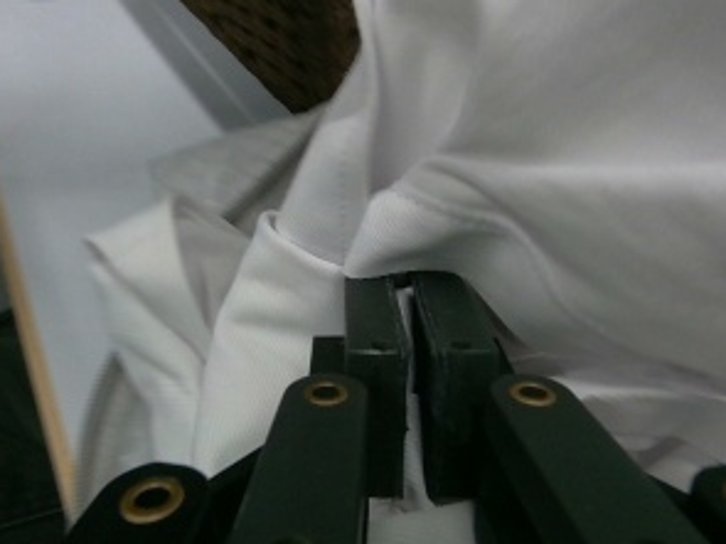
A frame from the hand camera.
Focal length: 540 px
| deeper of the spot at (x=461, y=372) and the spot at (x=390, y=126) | The spot at (x=390, y=126) |
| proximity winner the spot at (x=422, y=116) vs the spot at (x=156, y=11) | The spot at (x=422, y=116) |
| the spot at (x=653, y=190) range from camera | 83mm |
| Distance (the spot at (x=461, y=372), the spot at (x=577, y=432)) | 18mm |
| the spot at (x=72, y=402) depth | 180mm |
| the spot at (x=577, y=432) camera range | 61mm |
